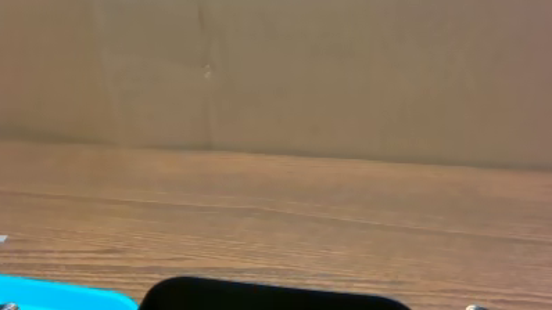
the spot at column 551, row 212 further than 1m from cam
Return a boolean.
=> false
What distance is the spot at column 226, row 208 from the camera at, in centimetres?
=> The spot at column 226, row 208 lies at roughly 50.9cm from the camera.
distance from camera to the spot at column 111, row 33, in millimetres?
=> From where the picture was taken, the spot at column 111, row 33 is about 600mm away.
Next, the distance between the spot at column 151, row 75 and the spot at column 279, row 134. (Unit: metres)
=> The spot at column 151, row 75 and the spot at column 279, row 134 are 0.198m apart.
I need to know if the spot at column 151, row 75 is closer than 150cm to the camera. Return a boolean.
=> true
